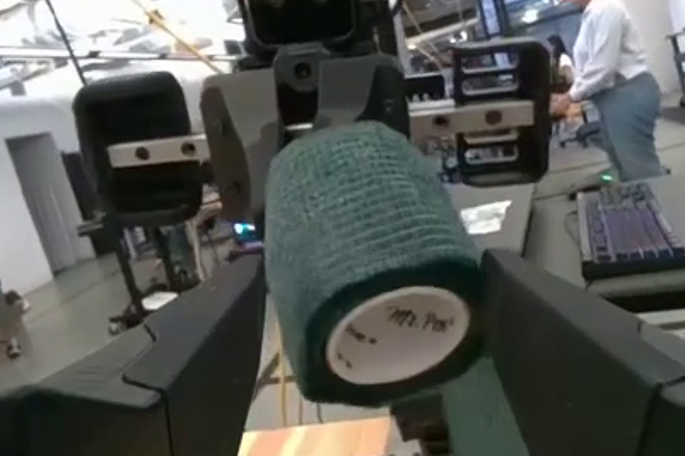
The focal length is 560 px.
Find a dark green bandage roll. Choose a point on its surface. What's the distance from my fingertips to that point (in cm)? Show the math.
Where the fingertips would meet: pixel (379, 278), depth ≈ 11.0 cm
Dark green bandage roll: pixel (371, 258), depth ≈ 10.6 cm
Ahead = object depth - fingertip depth = 10.6 - 11.0 = -0.4 cm
Right of the fingertips ≈ -0.2 cm
Down from the fingertips ≈ -0.4 cm
Straight-line distance = √(ahead² + right² + down²) = √((-0.4)² + (-0.2)² + (-0.4)²) = 0.6 cm
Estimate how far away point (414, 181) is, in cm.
12.2
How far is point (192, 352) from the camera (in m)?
0.066
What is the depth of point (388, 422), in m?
0.731
